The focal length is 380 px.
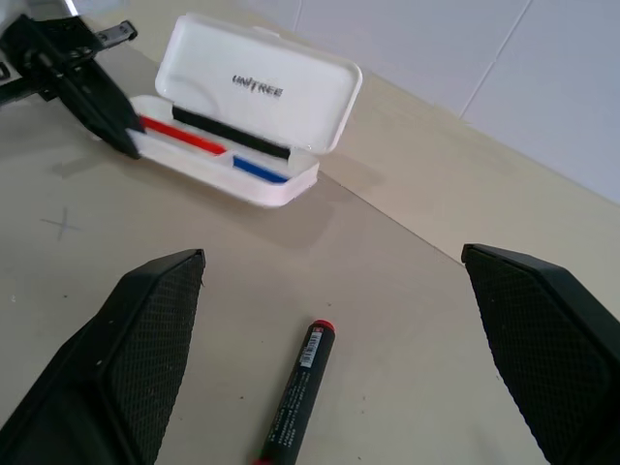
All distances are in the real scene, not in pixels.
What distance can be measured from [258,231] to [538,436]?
10.16 inches

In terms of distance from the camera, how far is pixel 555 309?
66 millimetres

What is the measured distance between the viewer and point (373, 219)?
377mm

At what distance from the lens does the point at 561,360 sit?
65mm

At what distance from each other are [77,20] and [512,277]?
0.322 metres

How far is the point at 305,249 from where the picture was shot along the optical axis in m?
0.317

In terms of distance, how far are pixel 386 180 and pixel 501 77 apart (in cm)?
27.1

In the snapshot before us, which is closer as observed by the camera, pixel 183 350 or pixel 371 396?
pixel 183 350

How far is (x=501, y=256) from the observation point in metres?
0.085

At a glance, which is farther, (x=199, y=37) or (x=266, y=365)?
(x=199, y=37)

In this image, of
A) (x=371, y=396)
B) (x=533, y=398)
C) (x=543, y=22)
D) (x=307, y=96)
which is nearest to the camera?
(x=533, y=398)

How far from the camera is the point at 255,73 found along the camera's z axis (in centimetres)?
32.7

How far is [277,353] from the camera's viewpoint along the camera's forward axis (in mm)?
247

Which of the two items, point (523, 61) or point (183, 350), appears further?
point (523, 61)

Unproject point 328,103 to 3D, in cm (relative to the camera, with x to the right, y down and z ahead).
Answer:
(2.1, -10.5, 31.5)

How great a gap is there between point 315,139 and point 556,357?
27.6cm

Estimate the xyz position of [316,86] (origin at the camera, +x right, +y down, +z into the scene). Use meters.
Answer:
(0.010, -0.119, 0.316)

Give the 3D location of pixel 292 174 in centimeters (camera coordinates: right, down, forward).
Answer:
(-1.0, -4.8, 32.9)

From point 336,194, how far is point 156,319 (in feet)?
1.075

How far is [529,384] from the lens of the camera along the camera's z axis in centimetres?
7.3

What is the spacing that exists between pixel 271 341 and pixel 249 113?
0.194m

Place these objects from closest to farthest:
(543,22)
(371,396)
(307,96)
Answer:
(371,396)
(307,96)
(543,22)

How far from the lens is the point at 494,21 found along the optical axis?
52.3cm
